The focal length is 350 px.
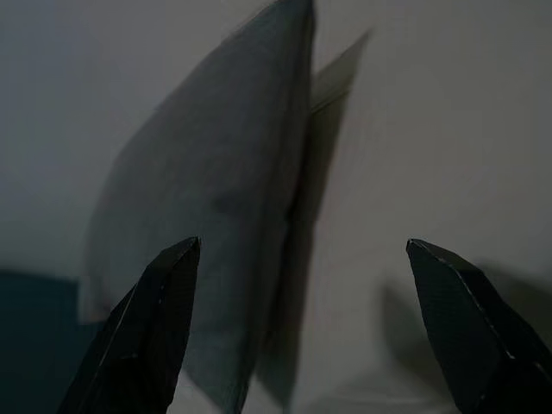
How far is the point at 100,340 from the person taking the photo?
7.0 centimetres

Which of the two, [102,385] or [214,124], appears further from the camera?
[214,124]

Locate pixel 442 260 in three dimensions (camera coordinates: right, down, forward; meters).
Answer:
(0.044, 0.015, 0.092)

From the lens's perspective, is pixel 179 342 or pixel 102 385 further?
pixel 179 342

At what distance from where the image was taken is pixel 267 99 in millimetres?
223

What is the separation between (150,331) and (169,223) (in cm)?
14.8

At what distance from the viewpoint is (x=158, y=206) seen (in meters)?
0.226

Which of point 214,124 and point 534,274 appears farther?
point 214,124

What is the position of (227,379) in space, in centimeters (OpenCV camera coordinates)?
(-2.7, 9.9, 19.4)

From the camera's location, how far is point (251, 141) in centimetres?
20.7

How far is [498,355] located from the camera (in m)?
0.069

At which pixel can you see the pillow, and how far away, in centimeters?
(216, 216), 20.1 centimeters

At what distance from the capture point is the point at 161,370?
76mm

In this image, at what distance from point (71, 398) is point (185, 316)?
3.5 cm

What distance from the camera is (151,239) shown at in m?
0.223

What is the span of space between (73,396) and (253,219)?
0.141m

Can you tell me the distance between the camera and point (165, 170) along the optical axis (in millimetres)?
231

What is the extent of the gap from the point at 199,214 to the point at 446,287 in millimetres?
146
